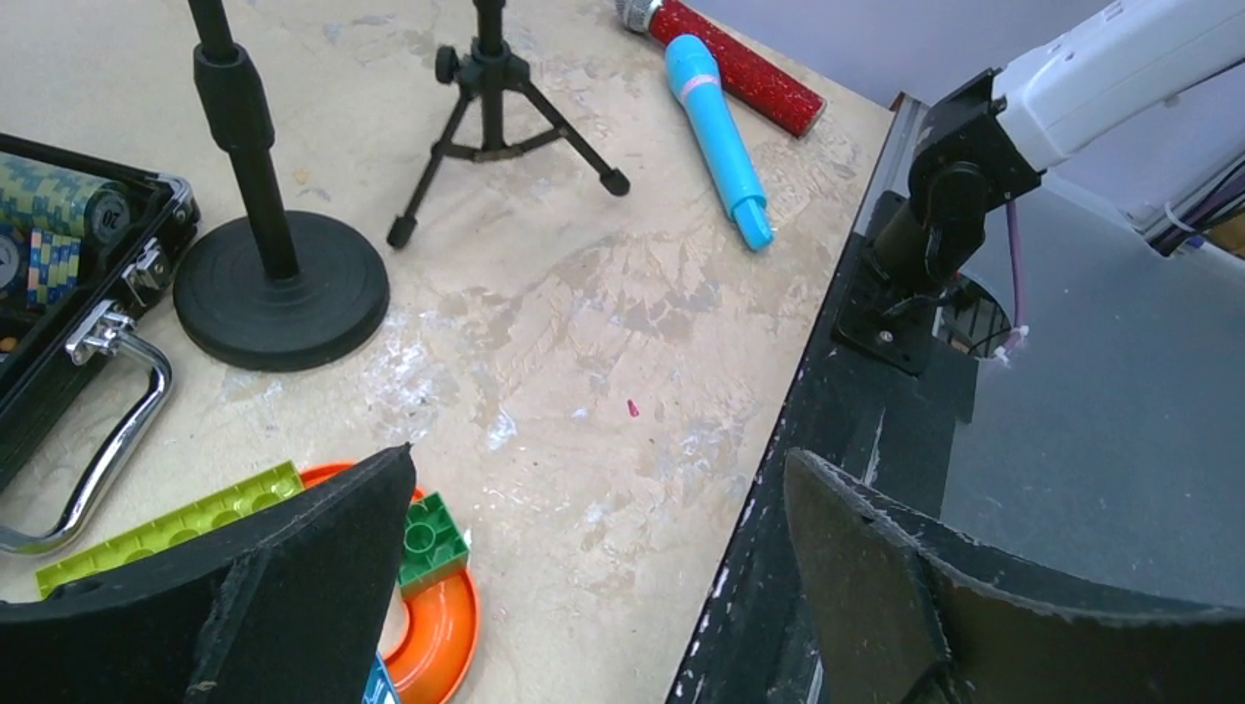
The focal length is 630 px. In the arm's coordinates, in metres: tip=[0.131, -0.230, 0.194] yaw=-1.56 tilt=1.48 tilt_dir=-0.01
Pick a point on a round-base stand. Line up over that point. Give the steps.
Round-base stand: at (273, 326)
Going straight down, the gripper lands at: (518, 638)
Error right in the image ≈ -0.147 m
Error up in the image ≈ 0.145 m
Image right, in the arm's axes = (cos(yaw), sin(yaw)) = (cos(-1.56), sin(-1.56)) = (0.011, -1.000)
Image up, in the arm's axes = (-sin(yaw), cos(yaw)) = (1.000, 0.011)
Move = error right * image right + error up * image up = -0.147 * (0.011, -1.000) + 0.145 * (1.000, 0.011) = (0.143, 0.149) m
New position = tip + move = (0.131, -0.230) + (0.143, 0.149) = (0.274, -0.081) m
Distance to move = sqrt(0.143^2 + 0.149^2) = 0.207 m
Lined up before the move (within 0.02 m)? 0.207 >= 0.02, so no
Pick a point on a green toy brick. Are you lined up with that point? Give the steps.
Green toy brick: at (153, 534)
Going straight down, the gripper lands at: (518, 638)
Error right in the image ≈ -0.158 m
Error up in the image ≈ 0.028 m
Image right, in the arm's axes = (cos(yaw), sin(yaw)) = (cos(-1.56), sin(-1.56)) = (0.011, -1.000)
Image up, in the arm's axes = (-sin(yaw), cos(yaw)) = (1.000, 0.011)
Move = error right * image right + error up * image up = -0.158 * (0.011, -1.000) + 0.028 * (1.000, 0.011) = (0.026, 0.158) m
New position = tip + move = (0.131, -0.230) + (0.026, 0.158) = (0.157, -0.072) m
Distance to move = sqrt(0.026^2 + 0.158^2) = 0.160 m
Lined up (within 0.02 m)? 0.160 >= 0.02, so no
